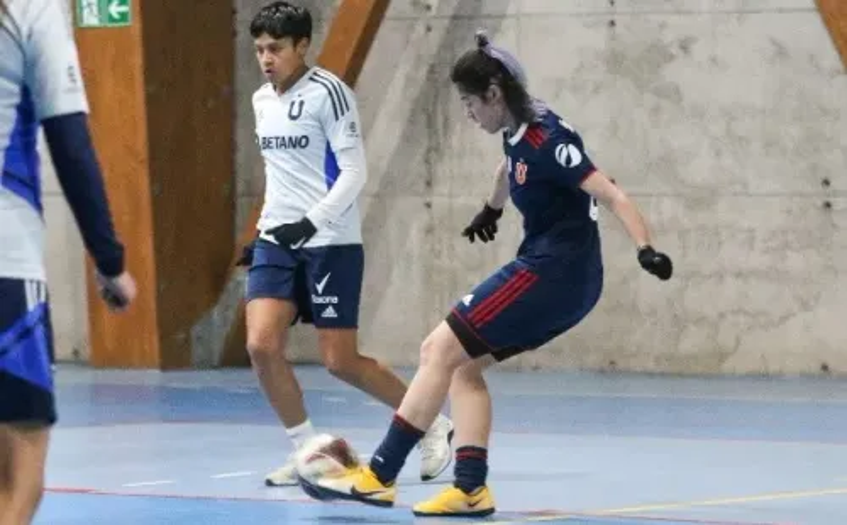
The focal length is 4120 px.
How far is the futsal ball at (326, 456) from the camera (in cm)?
1507.8
